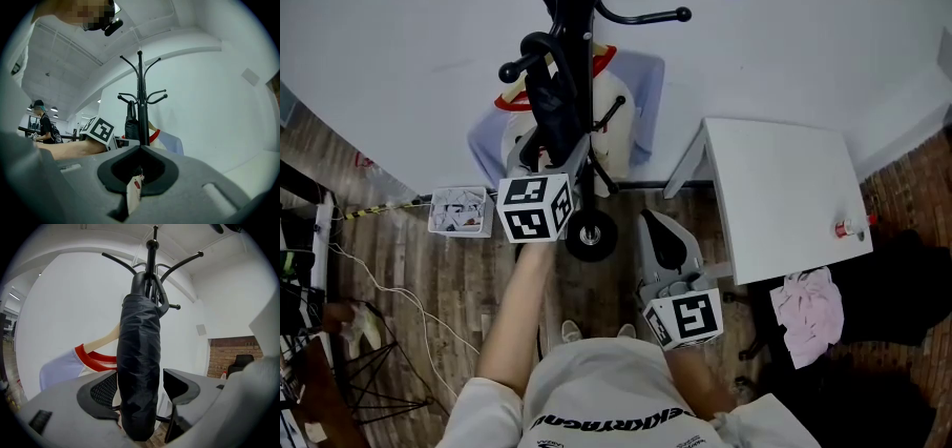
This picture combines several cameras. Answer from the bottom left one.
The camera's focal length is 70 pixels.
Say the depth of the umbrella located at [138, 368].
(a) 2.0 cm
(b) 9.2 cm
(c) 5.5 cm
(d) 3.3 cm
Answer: b
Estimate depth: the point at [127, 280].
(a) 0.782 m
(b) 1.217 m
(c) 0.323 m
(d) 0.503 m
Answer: d
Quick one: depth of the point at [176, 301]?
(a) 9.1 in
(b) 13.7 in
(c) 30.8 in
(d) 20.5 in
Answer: c
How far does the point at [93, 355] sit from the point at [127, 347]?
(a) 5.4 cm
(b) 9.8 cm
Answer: b
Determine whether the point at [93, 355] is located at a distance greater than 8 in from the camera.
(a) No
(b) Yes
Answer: a
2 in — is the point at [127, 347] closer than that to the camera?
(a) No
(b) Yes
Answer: a
